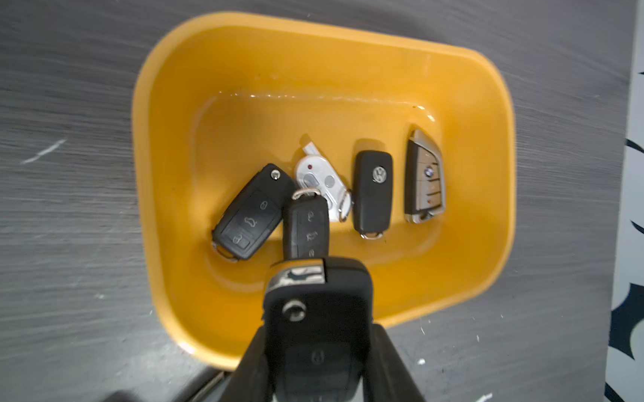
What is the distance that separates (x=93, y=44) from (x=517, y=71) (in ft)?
1.288

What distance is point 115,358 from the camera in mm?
156

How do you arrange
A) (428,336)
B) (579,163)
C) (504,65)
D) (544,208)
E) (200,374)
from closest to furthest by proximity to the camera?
(200,374)
(428,336)
(504,65)
(544,208)
(579,163)

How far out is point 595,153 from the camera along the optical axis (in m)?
0.366

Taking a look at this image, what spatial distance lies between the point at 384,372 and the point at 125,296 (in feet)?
0.551

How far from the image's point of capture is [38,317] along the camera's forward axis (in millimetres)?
141

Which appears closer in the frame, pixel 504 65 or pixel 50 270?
pixel 50 270

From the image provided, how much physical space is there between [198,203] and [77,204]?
0.222 feet

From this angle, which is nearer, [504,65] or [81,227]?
[81,227]

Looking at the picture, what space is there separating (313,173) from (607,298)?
1.696 feet

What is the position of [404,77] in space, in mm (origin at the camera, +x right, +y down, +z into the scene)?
(62, -87, 190)

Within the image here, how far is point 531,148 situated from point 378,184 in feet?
0.781

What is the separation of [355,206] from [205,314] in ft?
0.403

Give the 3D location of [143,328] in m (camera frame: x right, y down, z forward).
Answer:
(-0.118, 0.078, 0.161)

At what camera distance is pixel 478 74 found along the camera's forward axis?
0.594 ft

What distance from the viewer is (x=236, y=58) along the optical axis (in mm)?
139

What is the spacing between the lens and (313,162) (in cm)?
18.2

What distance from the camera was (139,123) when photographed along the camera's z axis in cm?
10.2

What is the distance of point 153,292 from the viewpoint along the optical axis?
4.20 inches

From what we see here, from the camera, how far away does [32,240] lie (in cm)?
13.8

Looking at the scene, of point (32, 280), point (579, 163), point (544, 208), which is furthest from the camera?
point (579, 163)

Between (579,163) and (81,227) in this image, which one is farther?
(579,163)

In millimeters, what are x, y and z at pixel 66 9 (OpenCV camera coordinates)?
(-148, -104, 139)
